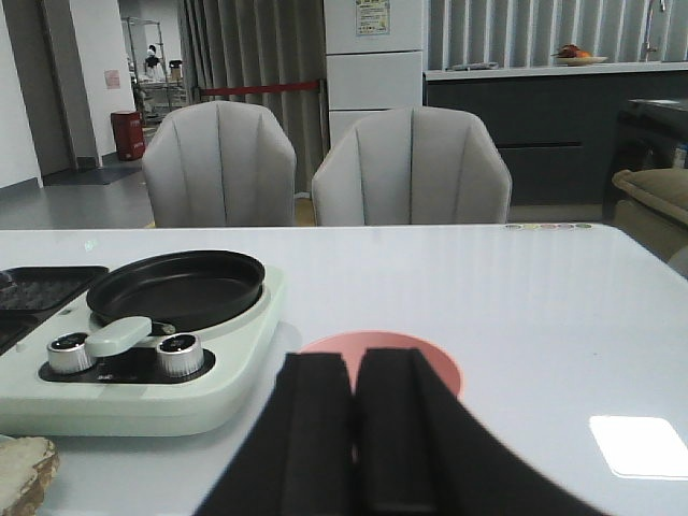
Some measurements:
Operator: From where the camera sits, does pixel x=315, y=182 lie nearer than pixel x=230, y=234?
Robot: No
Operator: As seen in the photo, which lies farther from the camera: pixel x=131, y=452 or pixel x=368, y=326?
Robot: Pixel x=368, y=326 is the farther one.
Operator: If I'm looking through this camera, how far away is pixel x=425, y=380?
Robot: The camera is 9.8 cm from pixel x=425, y=380.
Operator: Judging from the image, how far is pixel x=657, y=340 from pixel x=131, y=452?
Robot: That's roughly 48.6 cm.
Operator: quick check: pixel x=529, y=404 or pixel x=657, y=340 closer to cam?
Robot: Pixel x=529, y=404.
